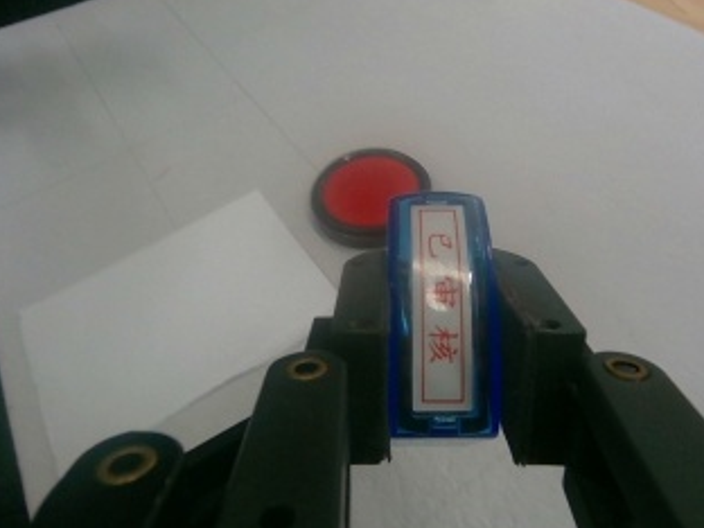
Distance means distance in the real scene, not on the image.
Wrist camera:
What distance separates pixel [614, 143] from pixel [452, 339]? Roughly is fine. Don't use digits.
Twenty-seven centimetres.
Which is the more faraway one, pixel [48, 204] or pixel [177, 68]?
Pixel [177, 68].
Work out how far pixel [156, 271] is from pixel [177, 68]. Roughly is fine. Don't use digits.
Twenty centimetres.
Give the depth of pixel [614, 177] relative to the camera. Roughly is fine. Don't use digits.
Twenty-eight centimetres.
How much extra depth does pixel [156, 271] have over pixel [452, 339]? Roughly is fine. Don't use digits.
Twenty centimetres.
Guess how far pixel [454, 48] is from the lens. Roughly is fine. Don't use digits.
Thirty-seven centimetres.
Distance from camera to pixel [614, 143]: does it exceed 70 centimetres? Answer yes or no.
No.
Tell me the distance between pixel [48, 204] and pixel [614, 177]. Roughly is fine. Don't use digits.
Thirty-five centimetres.
